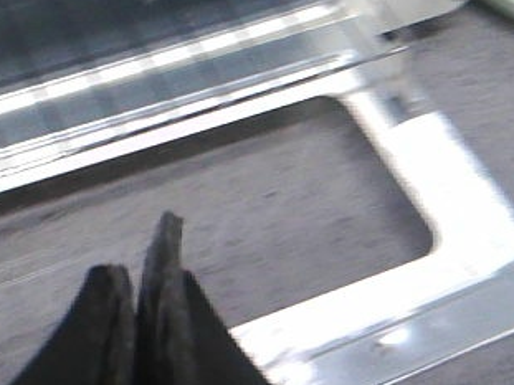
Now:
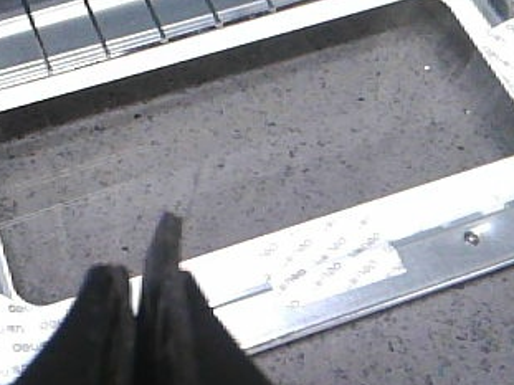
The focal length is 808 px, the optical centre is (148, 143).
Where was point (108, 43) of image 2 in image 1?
[9, 148]
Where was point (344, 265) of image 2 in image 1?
hidden
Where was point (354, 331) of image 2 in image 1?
out of view
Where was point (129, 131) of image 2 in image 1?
[37, 233]
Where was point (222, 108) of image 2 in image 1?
[132, 207]
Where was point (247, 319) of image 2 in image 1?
out of view
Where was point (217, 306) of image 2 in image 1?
out of view
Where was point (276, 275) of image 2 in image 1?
out of view
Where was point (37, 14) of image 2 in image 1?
out of view
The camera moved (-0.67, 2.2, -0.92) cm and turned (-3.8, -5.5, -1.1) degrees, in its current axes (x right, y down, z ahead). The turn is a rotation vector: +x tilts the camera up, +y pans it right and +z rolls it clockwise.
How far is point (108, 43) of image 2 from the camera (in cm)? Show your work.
In image 1: (9, 148)
Lens distortion: small
Corrected for the turn = (9, 148) rotated by (3.8, 5.5, 1.1) degrees = (88, 93)
Disparity in y = 93 - 43 = 50 px
Pixels from centre = 93 - 143 = -50 px
Depth = (focal length · move down - pixels from centre · move ahead) / disparity = (808 · 2.2 - (-50) · (-0.92)) / 50 = (1777.6 - 46) / 50 = 1731.6 / 50 = 34.6 cm
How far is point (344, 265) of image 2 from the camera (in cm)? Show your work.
In image 1: hidden, so can't triangulate
Depth by eye ≈ 30.1 cm
